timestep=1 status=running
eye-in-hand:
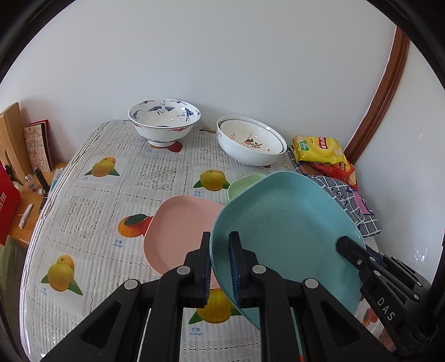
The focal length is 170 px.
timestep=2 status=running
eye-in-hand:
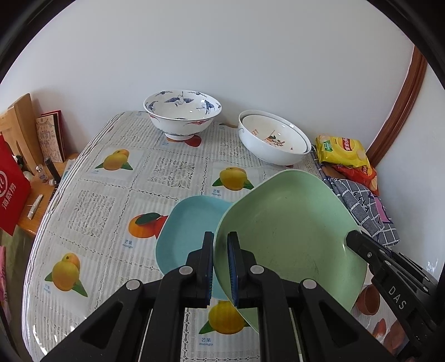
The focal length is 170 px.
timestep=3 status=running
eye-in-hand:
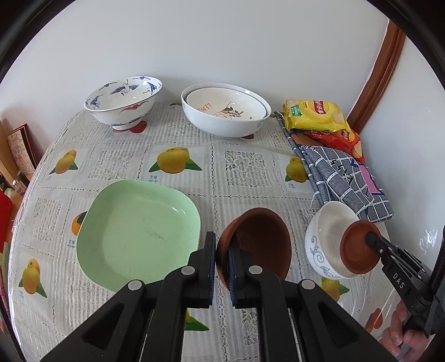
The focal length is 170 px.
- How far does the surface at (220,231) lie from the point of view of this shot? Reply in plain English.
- From where the picture was taken, the surface at (220,231) is about 235 millimeters away.
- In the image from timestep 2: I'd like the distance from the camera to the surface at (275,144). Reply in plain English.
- Seen from the camera, the surface at (275,144) lies at a depth of 438 millimeters.
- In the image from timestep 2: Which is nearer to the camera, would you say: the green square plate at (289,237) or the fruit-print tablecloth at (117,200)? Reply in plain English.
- Between the green square plate at (289,237) and the fruit-print tablecloth at (117,200), the lens is nearest to the green square plate.
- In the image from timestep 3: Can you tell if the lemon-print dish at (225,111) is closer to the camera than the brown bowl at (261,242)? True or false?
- false
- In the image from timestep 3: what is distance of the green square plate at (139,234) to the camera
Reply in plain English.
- In camera coordinates, the green square plate at (139,234) has a depth of 197 millimeters.
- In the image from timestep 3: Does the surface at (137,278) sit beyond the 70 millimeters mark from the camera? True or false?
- true
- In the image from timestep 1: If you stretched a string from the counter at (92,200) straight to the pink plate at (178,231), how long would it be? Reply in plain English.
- The straight-line distance between the counter at (92,200) and the pink plate at (178,231) is 178 millimeters.
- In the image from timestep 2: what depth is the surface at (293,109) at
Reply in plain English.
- The distance between the lens and the surface at (293,109) is 451 millimeters.
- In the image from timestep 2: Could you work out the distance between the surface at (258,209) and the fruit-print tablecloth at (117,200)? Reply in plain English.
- distance from the surface at (258,209) to the fruit-print tablecloth at (117,200) is roughly 233 millimeters
